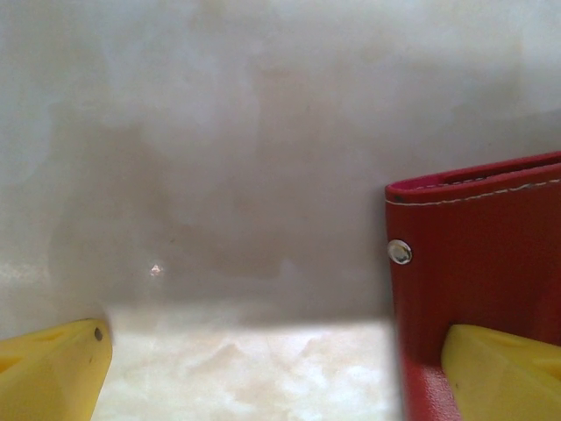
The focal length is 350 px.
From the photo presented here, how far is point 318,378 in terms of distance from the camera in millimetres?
109

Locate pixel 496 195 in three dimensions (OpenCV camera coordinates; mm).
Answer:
(50, -4, 77)

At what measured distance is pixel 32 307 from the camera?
0.093 meters

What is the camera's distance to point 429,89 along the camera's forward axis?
0.272ft

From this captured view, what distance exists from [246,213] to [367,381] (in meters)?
0.069

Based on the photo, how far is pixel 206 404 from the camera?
0.356 feet

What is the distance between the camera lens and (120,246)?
89 millimetres

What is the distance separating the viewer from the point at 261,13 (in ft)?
0.245

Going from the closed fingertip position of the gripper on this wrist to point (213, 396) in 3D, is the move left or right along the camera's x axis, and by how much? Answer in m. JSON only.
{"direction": "left", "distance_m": 0.020}

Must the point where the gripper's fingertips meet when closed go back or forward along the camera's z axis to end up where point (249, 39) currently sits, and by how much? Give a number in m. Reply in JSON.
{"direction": "back", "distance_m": 0.018}

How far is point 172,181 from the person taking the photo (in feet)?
0.278

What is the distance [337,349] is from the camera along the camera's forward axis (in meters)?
0.106

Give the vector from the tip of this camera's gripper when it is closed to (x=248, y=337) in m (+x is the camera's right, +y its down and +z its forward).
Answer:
(-0.009, 0.002, 0.008)

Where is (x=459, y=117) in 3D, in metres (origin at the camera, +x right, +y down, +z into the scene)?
(0.046, -0.024, 0.086)

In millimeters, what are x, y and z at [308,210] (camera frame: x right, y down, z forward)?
(9, -1, 90)

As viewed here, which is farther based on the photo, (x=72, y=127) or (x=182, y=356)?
(x=182, y=356)

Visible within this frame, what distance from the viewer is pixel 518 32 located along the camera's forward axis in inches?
3.16

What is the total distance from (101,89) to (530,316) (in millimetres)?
120

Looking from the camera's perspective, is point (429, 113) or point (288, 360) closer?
point (429, 113)

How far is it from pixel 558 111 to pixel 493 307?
2.08 inches

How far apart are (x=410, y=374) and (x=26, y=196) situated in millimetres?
113

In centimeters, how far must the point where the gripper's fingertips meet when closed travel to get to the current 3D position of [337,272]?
2.5

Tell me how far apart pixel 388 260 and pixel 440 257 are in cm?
1.7

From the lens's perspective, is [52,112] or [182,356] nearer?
[52,112]

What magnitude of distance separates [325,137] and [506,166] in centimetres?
4.5
